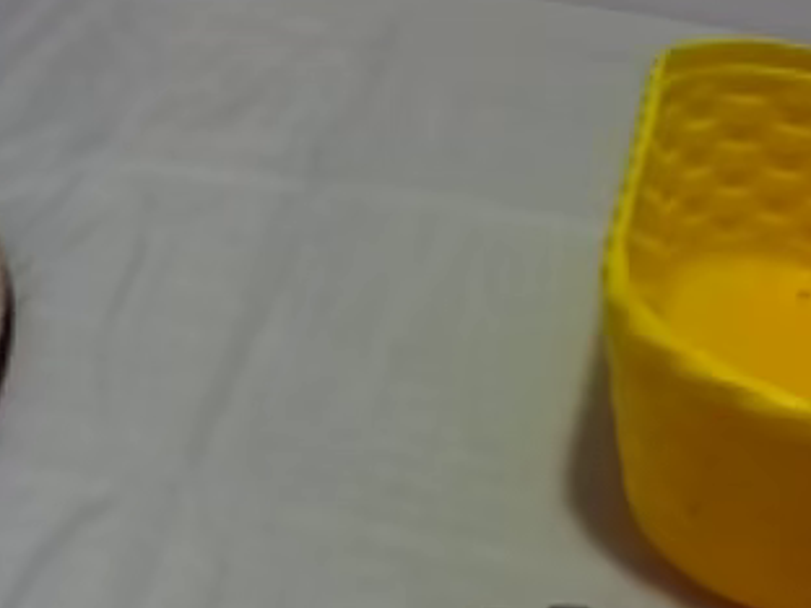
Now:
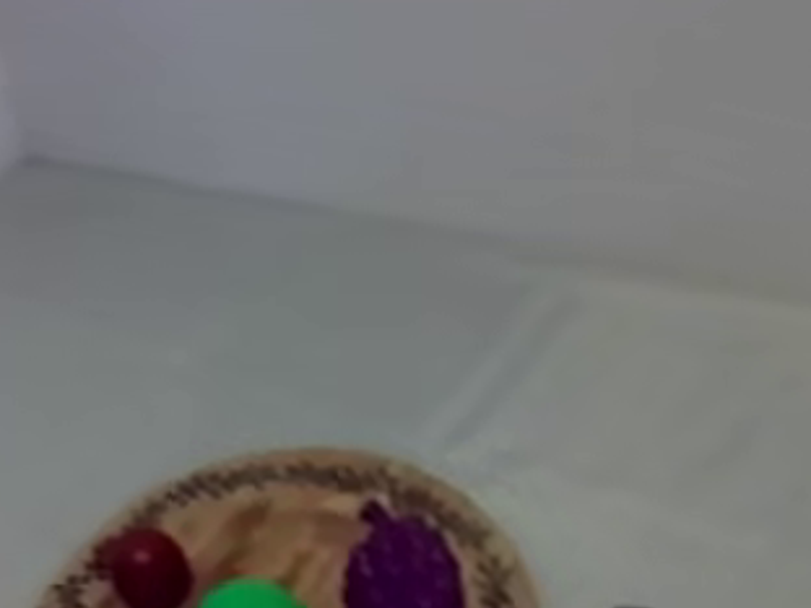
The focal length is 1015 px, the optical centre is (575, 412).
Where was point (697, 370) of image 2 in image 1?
[208, 36]
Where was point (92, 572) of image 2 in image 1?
out of view
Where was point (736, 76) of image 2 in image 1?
out of view
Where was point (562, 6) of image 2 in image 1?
out of view
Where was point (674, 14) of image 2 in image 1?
out of view
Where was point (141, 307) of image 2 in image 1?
out of view
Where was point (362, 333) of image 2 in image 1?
out of view
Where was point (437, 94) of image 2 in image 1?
out of view
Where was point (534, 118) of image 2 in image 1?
out of view
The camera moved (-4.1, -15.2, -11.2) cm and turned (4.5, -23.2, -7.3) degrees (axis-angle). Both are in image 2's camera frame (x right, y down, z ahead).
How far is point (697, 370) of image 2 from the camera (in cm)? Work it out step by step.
Same point in image 1: (208, 36)
Lens distortion: too large to triangulate
Estimated depth ≈ 67.9 cm
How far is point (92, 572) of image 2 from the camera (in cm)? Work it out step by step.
Same point in image 1: out of view, so can't triangulate
Estimated depth ≈ 56.1 cm
